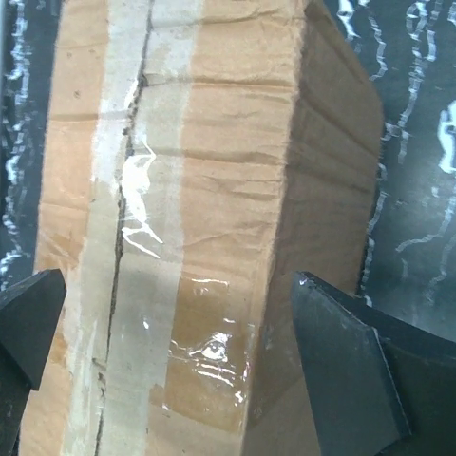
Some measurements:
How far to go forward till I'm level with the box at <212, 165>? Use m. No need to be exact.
~0.04 m
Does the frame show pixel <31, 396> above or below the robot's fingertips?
below
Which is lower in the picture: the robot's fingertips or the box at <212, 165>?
the robot's fingertips
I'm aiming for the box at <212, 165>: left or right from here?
right
